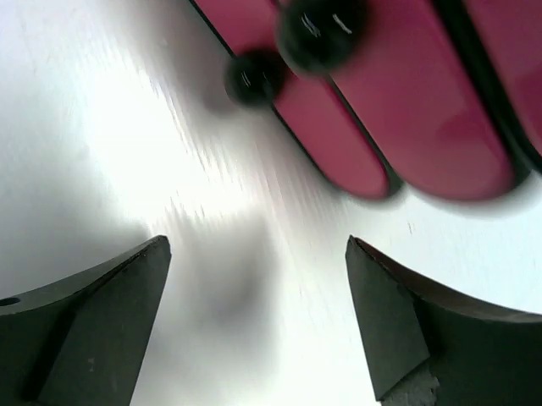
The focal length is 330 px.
Distance (the surface at [403, 339], the round black knobs at pixel [318, 34]) = 8.7 cm
camera-to-surface at [231, 337] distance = 19.2 cm
nearer item, the round black knobs at pixel [318, 34] vs the surface at [419, 252] = the round black knobs at pixel [318, 34]
measured depth of the surface at [400, 145] = 13.2 cm
farther of the surface at [271, 102] and the surface at [403, 339] = the surface at [271, 102]
viewer distance to the surface at [137, 148] = 16.7 cm
the surface at [161, 316] depth (from camera) = 17.5 cm
the surface at [271, 102]–the surface at [137, 148] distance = 7.1 cm
